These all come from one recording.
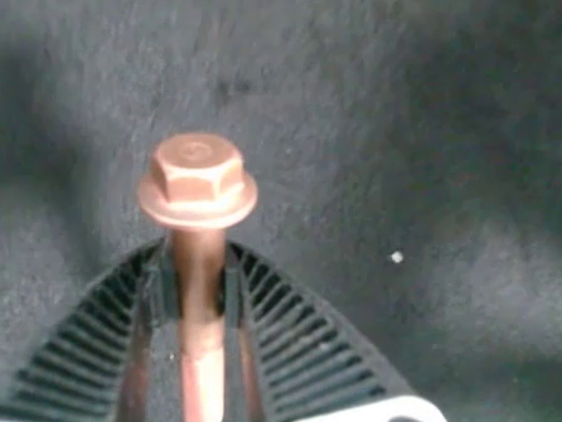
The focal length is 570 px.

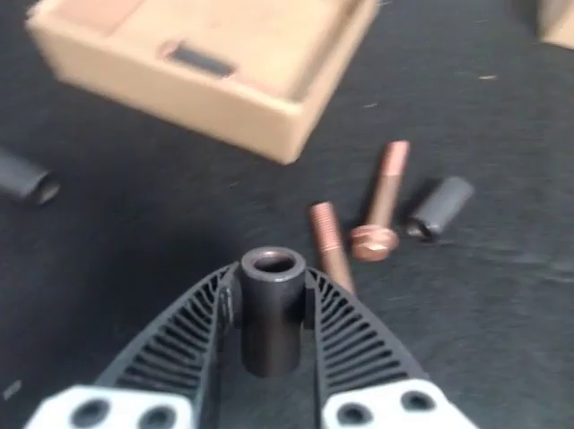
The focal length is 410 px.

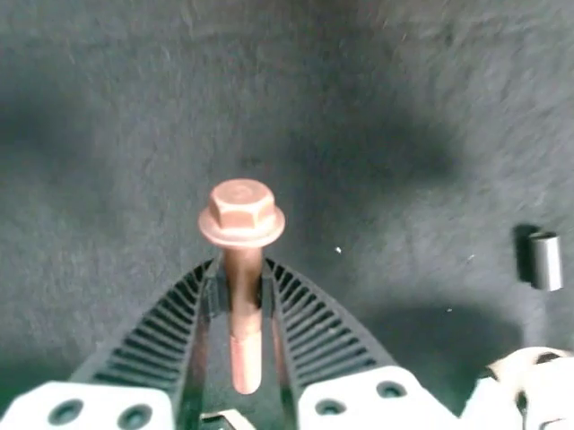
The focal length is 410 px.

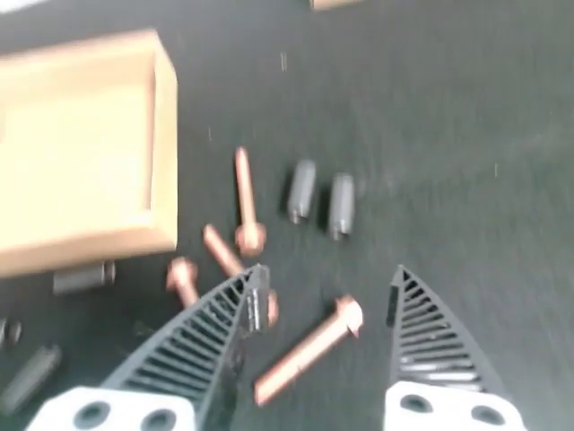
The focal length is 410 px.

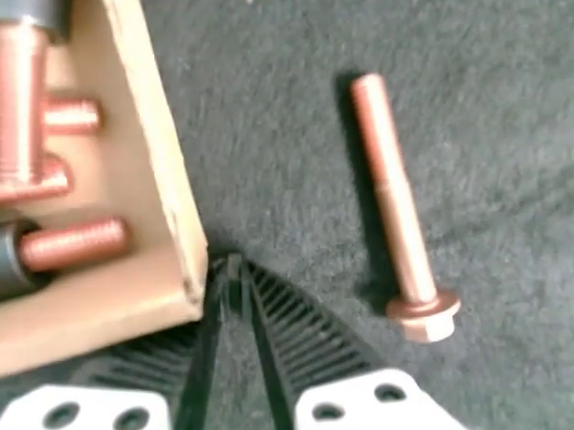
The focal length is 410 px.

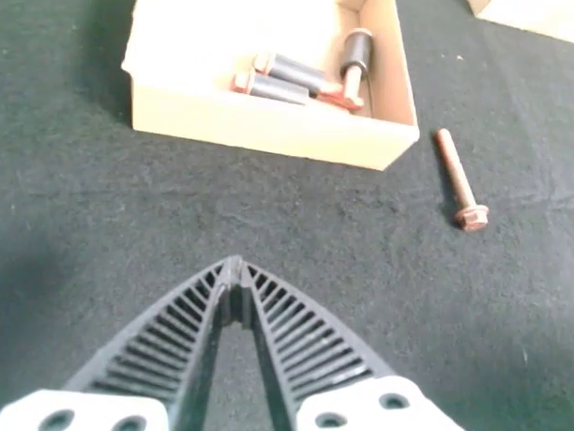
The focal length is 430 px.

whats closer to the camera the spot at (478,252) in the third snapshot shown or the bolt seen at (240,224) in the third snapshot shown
bolt seen at (240,224) in the third snapshot shown
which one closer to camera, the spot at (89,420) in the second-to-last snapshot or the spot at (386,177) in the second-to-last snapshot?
spot at (89,420) in the second-to-last snapshot
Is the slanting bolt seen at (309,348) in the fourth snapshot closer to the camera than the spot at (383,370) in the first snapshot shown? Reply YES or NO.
NO.
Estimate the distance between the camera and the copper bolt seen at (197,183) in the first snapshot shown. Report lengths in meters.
0.108
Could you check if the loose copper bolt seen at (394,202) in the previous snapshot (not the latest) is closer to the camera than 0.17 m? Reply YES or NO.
YES.
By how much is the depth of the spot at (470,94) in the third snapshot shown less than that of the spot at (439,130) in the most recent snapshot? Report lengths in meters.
0.074
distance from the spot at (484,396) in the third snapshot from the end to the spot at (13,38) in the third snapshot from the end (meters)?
0.483
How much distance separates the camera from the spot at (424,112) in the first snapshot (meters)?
0.168
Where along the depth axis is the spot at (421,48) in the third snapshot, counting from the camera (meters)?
0.227
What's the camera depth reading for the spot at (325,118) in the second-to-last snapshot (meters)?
0.133
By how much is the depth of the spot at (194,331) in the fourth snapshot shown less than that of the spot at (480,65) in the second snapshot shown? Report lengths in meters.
0.202
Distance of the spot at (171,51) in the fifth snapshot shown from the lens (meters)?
0.124
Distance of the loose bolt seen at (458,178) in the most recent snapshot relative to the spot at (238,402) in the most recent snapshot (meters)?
0.196
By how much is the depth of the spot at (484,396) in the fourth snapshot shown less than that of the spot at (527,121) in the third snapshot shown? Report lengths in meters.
0.159
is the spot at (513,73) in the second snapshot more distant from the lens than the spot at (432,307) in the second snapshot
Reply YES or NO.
YES.
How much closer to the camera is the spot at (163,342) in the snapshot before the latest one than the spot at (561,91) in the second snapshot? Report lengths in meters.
0.197
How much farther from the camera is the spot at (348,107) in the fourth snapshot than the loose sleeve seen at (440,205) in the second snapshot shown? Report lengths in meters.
0.096
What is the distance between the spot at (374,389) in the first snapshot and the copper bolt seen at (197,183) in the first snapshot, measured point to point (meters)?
0.048
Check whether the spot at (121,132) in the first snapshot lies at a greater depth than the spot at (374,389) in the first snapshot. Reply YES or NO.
YES.
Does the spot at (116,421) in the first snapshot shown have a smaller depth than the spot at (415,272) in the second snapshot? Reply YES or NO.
YES.
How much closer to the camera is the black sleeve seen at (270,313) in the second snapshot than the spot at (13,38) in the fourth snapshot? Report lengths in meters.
0.277
